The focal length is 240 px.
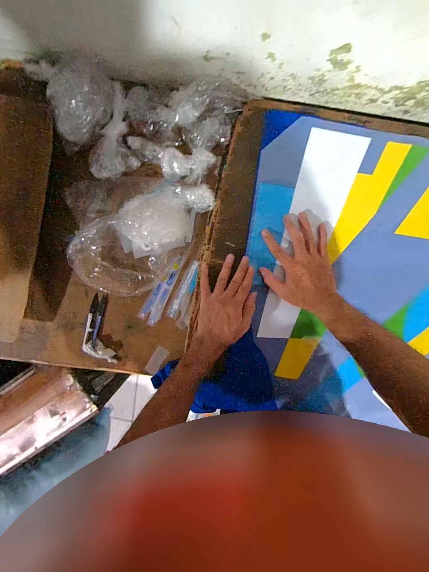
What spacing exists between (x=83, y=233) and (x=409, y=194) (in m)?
0.634

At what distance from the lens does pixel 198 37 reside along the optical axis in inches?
13.89

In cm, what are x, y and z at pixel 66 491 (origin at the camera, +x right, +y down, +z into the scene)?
(-20.4, 28.4, 36.3)

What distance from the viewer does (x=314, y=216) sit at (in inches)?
17.94

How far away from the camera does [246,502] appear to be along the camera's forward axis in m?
0.424

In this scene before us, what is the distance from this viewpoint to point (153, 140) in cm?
46.9

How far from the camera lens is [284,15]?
296mm

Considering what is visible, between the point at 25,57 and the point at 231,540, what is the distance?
0.913 metres

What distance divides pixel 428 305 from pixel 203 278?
0.445m

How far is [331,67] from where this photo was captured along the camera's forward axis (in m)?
0.363

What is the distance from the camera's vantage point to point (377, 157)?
0.440 meters

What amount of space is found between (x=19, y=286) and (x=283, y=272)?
0.502 metres

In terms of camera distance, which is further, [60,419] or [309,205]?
[60,419]

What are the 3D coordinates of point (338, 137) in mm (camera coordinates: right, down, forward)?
(239, -286, 441)

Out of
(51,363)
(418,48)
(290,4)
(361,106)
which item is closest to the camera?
(290,4)

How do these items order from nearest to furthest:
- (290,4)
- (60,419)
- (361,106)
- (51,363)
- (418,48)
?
1. (290,4)
2. (418,48)
3. (361,106)
4. (51,363)
5. (60,419)

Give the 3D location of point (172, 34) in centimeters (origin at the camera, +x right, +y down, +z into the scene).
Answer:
(-6.4, -38.9, 35.4)

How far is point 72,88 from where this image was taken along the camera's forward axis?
1.385 feet

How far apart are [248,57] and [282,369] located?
555 millimetres

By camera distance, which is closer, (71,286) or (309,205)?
(309,205)

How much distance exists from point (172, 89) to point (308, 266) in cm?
43.3

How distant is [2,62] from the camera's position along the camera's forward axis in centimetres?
47.4

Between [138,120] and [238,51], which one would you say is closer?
[238,51]
